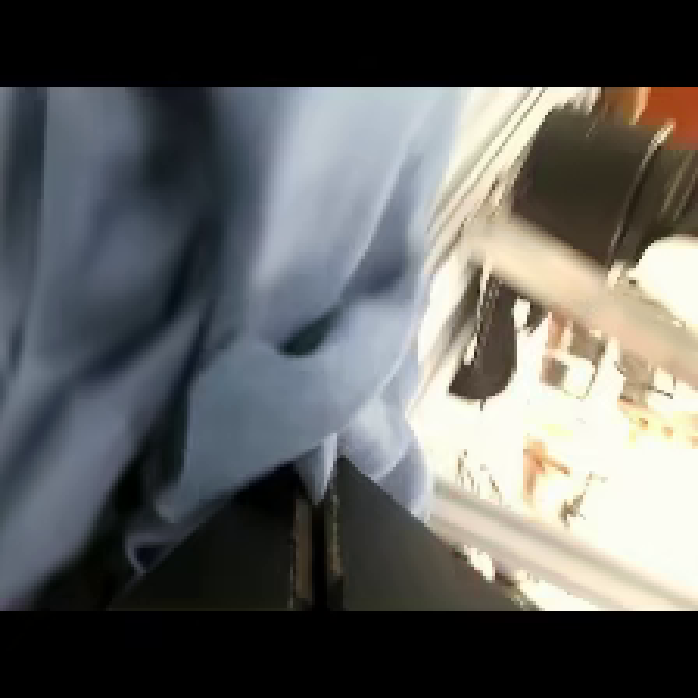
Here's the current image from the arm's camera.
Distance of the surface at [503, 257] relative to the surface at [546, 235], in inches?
1.2

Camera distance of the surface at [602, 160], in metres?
0.454

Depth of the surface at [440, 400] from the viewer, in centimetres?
56.7

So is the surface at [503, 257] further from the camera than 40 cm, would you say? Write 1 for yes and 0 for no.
1

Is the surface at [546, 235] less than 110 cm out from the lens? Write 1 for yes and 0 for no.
1

